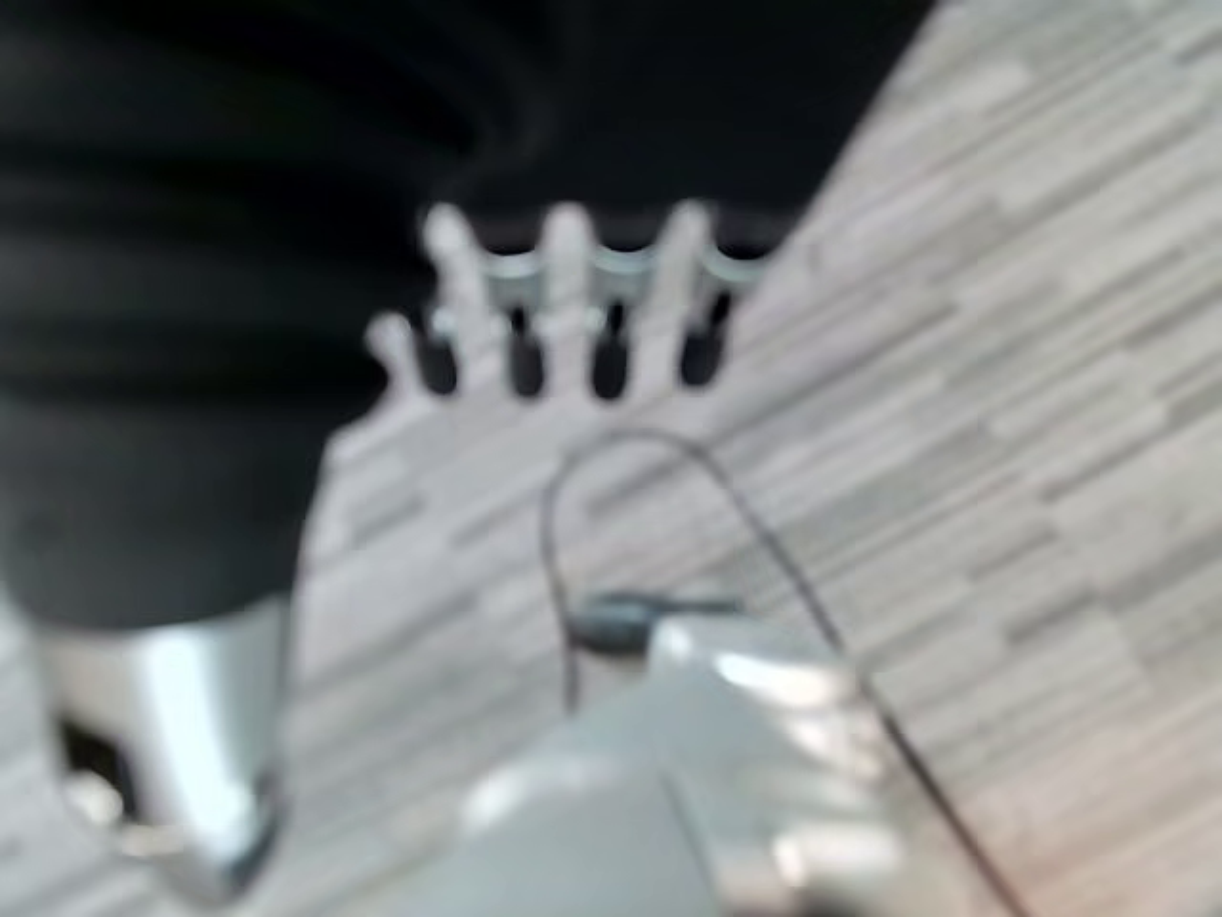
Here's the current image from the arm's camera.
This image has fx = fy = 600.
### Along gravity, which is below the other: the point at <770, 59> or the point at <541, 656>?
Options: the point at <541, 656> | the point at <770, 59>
the point at <541, 656>

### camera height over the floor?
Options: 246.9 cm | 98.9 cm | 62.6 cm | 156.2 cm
62.6 cm

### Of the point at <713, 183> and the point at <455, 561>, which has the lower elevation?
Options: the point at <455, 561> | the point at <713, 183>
the point at <455, 561>

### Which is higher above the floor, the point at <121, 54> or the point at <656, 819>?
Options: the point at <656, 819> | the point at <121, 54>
the point at <121, 54>

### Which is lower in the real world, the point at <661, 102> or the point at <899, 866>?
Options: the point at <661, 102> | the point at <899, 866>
the point at <899, 866>

